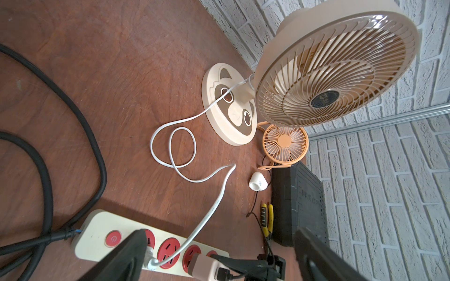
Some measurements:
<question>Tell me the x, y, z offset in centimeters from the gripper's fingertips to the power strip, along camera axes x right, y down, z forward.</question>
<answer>(-13.0, 3.9, 8.3)</answer>
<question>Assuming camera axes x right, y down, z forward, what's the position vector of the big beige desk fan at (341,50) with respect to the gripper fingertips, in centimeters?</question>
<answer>(16.0, -16.9, 11.5)</answer>
